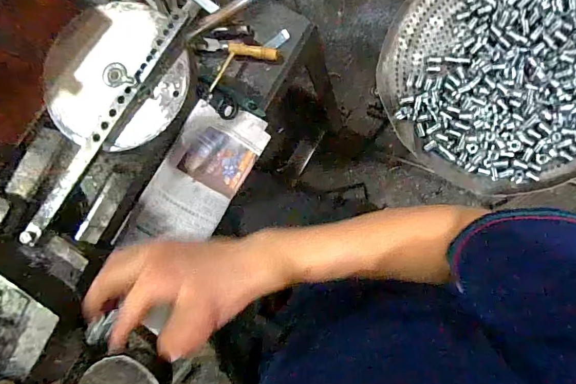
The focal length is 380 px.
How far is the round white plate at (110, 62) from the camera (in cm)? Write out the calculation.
Opposite edges: (116, 1), (116, 151)
True size ≈ 18.6 cm
Apparent size = 151 − 1 = 150 px
Distance = focal length × true size ÷ apparent size = 380 × 18.6 ÷ 150 = 47.1 cm
